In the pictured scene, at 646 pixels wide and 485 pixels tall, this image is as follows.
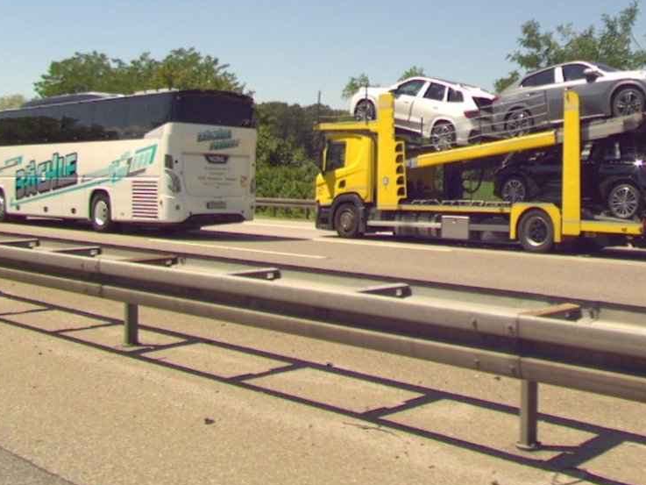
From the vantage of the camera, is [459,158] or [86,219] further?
[86,219]

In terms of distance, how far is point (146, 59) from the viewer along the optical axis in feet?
186

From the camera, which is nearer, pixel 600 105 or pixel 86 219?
pixel 600 105

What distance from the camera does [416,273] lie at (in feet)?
45.5

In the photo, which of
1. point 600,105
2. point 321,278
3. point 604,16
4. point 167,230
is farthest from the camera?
point 604,16

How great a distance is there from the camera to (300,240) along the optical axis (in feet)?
72.6

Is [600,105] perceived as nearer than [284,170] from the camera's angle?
Yes

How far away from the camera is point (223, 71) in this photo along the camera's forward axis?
55.7 meters

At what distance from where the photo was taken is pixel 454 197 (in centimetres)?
1951

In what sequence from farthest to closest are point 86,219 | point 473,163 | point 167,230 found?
point 86,219
point 167,230
point 473,163

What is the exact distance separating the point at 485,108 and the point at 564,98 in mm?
2098

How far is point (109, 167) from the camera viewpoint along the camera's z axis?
22.3 meters

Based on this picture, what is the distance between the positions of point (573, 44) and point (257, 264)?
18.4 metres

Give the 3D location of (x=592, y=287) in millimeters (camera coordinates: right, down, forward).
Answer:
(3751, 617, 11930)

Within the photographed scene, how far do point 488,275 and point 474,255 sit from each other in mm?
4271

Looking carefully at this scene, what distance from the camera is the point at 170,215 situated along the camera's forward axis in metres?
20.3

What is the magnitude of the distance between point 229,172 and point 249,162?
49 cm

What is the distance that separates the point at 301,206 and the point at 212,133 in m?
2.50

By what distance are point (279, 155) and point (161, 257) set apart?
4.13 meters

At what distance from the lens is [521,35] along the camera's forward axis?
95.9 ft

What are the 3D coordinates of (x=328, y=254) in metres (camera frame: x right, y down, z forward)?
(0.12, 0.22, 17.58)

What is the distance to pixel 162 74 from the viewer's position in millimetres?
47527

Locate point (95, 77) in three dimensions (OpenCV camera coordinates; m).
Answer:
(-16.45, -11.70, 65.05)
